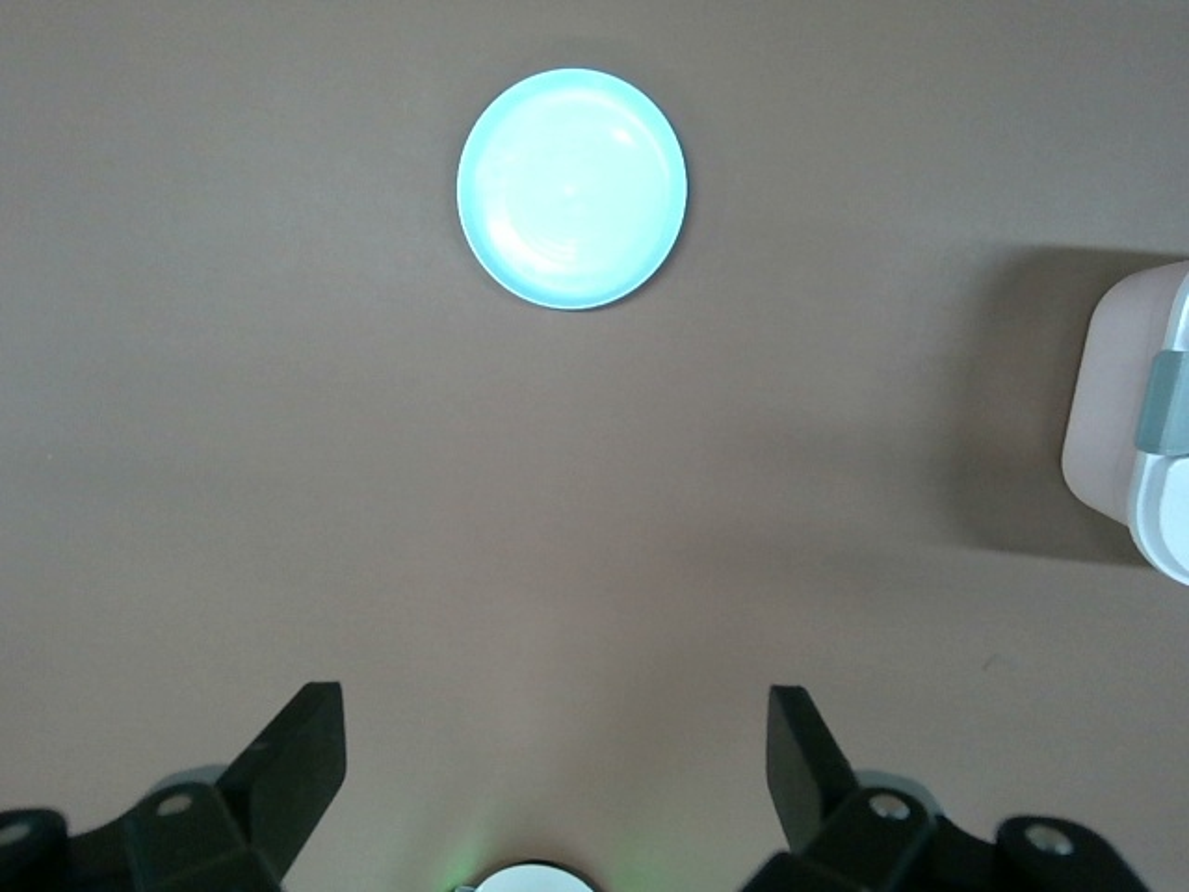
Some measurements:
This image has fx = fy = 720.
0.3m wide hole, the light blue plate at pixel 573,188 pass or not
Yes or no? Yes.
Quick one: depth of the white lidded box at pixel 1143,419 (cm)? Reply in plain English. Relative to the camera, the white lidded box at pixel 1143,419 sits at a depth of 45.7cm.
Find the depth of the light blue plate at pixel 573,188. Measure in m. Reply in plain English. The light blue plate at pixel 573,188 has a depth from the camera of 0.585m.
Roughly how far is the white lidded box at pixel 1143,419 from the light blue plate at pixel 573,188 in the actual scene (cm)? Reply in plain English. The actual distance between the white lidded box at pixel 1143,419 and the light blue plate at pixel 573,188 is close to 43.7cm.
